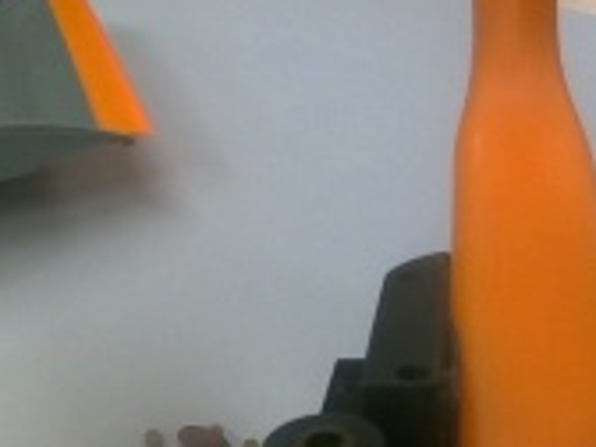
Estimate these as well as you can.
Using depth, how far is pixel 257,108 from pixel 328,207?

8.8 cm

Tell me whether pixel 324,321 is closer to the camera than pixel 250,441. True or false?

false

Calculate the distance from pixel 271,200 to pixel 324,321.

7.1 cm

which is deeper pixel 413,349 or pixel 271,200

pixel 271,200

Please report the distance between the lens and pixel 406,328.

8.7 cm

